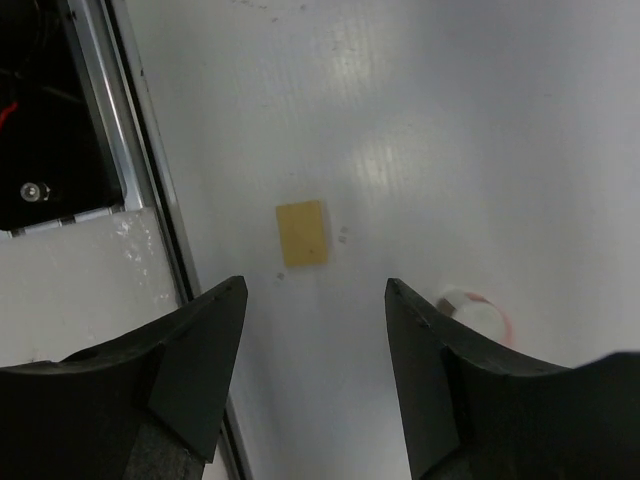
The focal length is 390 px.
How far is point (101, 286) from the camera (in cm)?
20.6
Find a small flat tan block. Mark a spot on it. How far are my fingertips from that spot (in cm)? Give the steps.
Where the fingertips would meet: pixel (313, 287), depth ~ 14.9 cm
Small flat tan block: pixel (303, 234), depth ~ 19.6 cm
Forward = object depth - fingertip depth = 19.6 - 14.9 = 4.7 cm
Right of the fingertips ~ -0.7 cm
Down from the fingertips ~ -2.0 cm
Total distance = sqrt(forward**2 + right**2 + down**2) = sqrt(4.7**2 + (-0.7)**2 + (-2.0)**2) = 5.2 cm
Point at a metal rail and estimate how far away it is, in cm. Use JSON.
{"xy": [98, 89], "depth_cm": 19.2}
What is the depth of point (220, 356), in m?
0.12
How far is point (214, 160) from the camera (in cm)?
20.2
